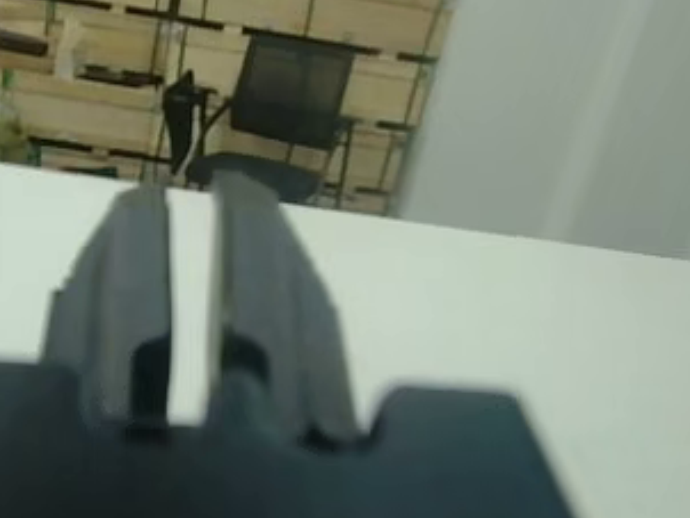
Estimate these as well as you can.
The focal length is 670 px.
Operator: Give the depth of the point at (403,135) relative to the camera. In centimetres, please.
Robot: ~295.2 centimetres
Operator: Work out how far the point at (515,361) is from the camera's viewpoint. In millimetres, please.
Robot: ~447 millimetres
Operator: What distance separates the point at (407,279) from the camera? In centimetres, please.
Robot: ~54.9 centimetres
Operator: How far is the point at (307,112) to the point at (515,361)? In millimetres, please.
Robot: ~2299 millimetres
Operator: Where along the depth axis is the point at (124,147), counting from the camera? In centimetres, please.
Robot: ~263.6 centimetres
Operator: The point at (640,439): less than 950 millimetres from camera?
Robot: yes
